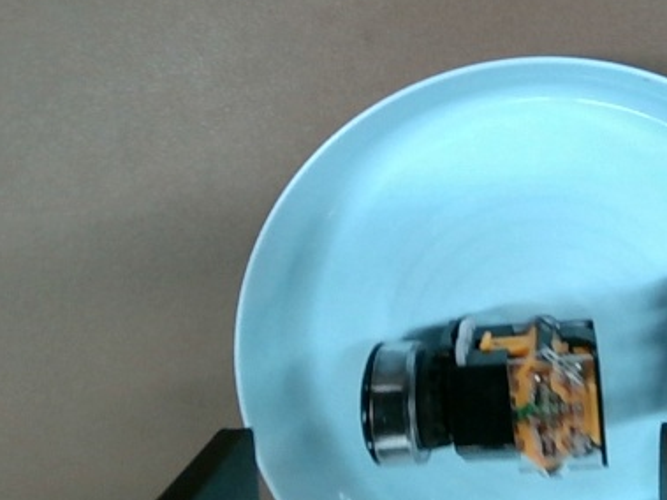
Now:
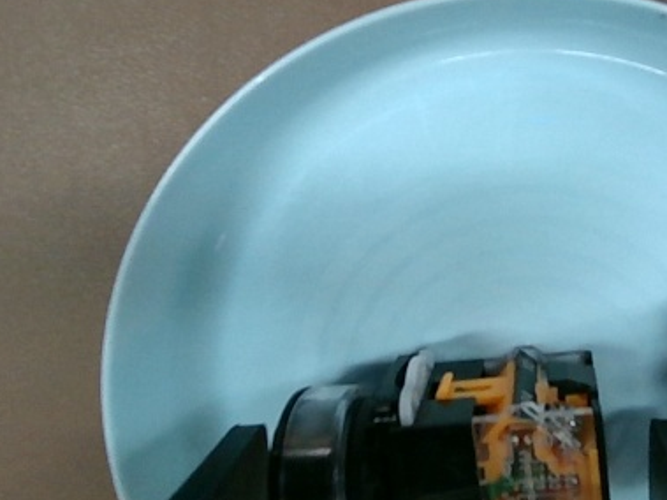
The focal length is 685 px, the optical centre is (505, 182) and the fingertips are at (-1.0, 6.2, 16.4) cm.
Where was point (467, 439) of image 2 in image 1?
[503, 375]
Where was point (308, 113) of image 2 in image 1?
[388, 142]
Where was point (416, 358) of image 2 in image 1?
[464, 321]
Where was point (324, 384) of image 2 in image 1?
[394, 341]
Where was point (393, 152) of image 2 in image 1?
[447, 171]
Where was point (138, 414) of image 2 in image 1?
[258, 362]
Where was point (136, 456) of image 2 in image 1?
[256, 392]
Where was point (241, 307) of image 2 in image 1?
[332, 286]
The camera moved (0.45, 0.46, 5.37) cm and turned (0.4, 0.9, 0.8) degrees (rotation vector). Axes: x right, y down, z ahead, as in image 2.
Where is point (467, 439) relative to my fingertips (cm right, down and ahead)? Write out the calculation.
Match in image 1: (503, 375)
Lens distortion: small
Corrected for the turn = (503, 375) rotated by (-0.4, -0.9, -0.8) degrees = (495, 380)
Parallax in y = 380 - 439 = -59 px
Pixels from centre = 380 - 182 = 198 px
Depth = (focal length * move down - pixels from centre * move ahead) / parallax = (685 * 0.46 - 198 * 5.37) / (-59) = (315.1 - 1063.26) / (-59) = -748.16 / (-59) = 12.7 cm
Right of the camera = (x - centre x) * depth / focal length = (467 - 505) * 12.7 / 685 = -0.7 cm
Down from the camera = (y - centre y) * depth / focal length = (439 - 182) * 12.7 / 685 = 4.8 cm
Offset = (right, down, depth) - fingertips = (-0.7, 4.8, 12.7) - (-1.0, 6.2, 16.4) = (0.3, -1.4, -3.7) cm
Between the fingers? maybe
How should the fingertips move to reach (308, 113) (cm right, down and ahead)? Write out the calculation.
Match in image 1: (388, 142)
Lens distortion: small
Corrected for the turn = (388, 142) rotated by (-0.4, -0.9, -0.8) degrees = (376, 148)
Parallax in x = 376 - 308 = 68 px
Pixels from centre = 376 - 505 = -129 px
Depth = (focal length * move right - pixels from centre * move ahead) / parallax = (685 * 0.45 - (-129) * 5.37) / 68 = (308.25 - (-692.73)) / 68 = 1000.98 / 68 = 14.7 cm
Right of the camera = (x - centre x) * depth / focal length = (308 - 505) * 14.7 / 685 = -4.2 cm
Down from the camera = (y - centre y) * depth / focal length = (113 - 182) * 14.7 / 685 = -1.5 cm
Offset = (right, down, depth) - fingertips = (-4.2, -1.5, 14.7) - (-1.0, 6.2, 16.4) = (-3.2, -7.7, -1.7) cm
Between the fingers? no
